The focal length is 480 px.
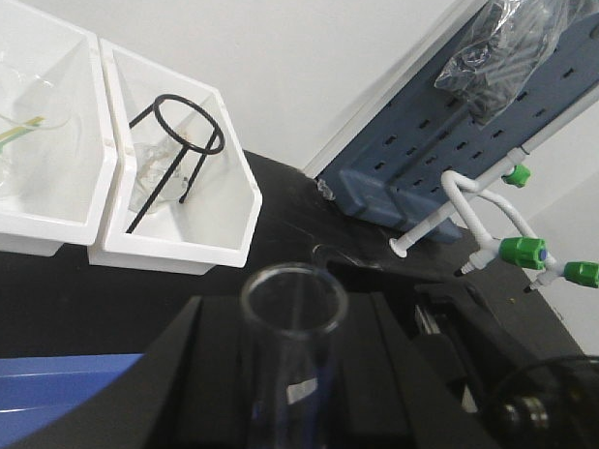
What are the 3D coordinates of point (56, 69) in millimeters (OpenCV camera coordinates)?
(-247, -158, 480)

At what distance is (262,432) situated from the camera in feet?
0.297

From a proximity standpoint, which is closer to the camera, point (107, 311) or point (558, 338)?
point (107, 311)

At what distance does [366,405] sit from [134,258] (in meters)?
0.420

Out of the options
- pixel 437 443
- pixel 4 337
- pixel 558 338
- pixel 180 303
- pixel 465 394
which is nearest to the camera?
pixel 437 443

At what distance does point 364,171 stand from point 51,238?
633 millimetres

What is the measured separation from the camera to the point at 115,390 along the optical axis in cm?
7.6

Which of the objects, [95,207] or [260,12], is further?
[260,12]

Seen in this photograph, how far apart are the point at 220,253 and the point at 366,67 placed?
421mm

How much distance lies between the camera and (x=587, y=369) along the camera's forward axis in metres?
0.124

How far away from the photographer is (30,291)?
0.395m

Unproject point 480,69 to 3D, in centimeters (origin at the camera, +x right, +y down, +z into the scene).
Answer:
(26.1, -22.5, 69.6)

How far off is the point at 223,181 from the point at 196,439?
1.565 feet

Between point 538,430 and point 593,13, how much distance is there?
825 millimetres

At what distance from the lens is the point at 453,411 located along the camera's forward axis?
7.6 centimetres

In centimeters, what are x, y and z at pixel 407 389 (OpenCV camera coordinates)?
(1.8, 2.7, 8.0)

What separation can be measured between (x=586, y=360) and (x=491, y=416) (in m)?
0.033

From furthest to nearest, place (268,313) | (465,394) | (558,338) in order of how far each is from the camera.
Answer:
(558,338) > (465,394) > (268,313)

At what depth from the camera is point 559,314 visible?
1.373m

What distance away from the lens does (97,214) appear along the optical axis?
1.279 ft

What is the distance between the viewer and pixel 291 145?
825 millimetres

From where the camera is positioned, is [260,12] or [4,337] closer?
[4,337]

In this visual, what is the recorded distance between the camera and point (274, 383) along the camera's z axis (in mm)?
87
